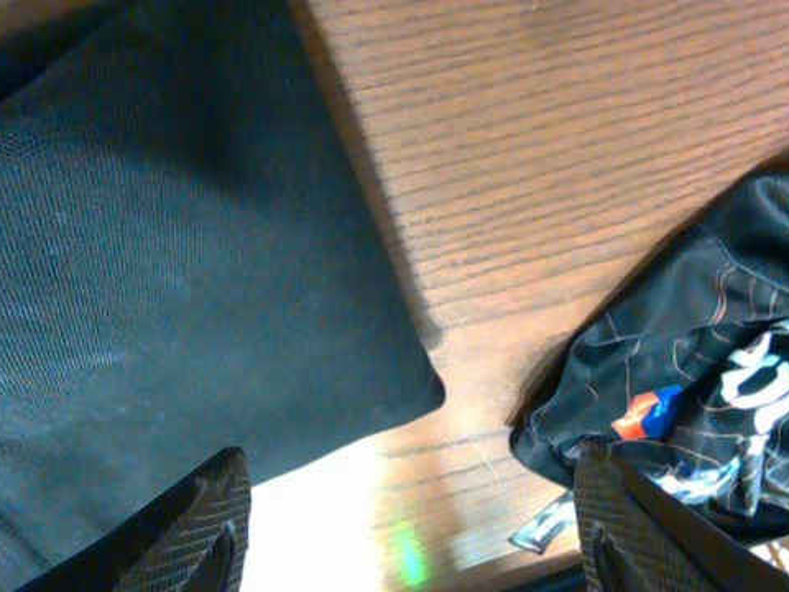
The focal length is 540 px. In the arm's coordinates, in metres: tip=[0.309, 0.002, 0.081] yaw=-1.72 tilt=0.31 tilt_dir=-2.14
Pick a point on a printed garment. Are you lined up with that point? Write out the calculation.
Printed garment: pixel (748, 377)
Where the gripper would land: (333, 270)
Error right in the image ≈ 0.185 m
Error up in the image ≈ -0.081 m
Image right, in the arm's axes = (cos(yaw), sin(yaw)) = (cos(-1.72), sin(-1.72)) = (-0.149, -0.989)
Image up, in the arm's axes = (-sin(yaw), cos(yaw)) = (0.989, -0.149)
Move = error right * image right + error up * image up = 0.185 * (-0.149, -0.989) + (-0.081) * (0.989, -0.149) = (-0.108, -0.171) m
Target = tip + move = (0.309, 0.002) + (-0.108, -0.171) = (0.201, -0.169) m
Distance to move = sqrt((-0.108)^2 + (-0.171)^2) = 0.202 m
Lined up (within 0.02 m)? 0.202 >= 0.02, so no
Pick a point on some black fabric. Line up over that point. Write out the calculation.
Black fabric: pixel (148, 318)
Where the gripper would land: (333, 270)
Error right in the image ≈ -0.055 m
Error up in the image ≈ -0.007 m
Image right, in the arm's axes = (cos(yaw), sin(yaw)) = (cos(-1.72), sin(-1.72)) = (-0.149, -0.989)
Image up, in the arm's axes = (-sin(yaw), cos(yaw)) = (0.989, -0.149)
Move = error right * image right + error up * image up = -0.055 * (-0.149, -0.989) + (-0.007) * (0.989, -0.149) = (0.001, 0.055) m
Target = tip + move = (0.309, 0.002) + (0.001, 0.055) = (0.310, 0.057) m
Distance to move = sqrt(0.001^2 + 0.055^2) = 0.055 m
Lined up to begin with (within 0.02 m)? 0.055 >= 0.02, so no
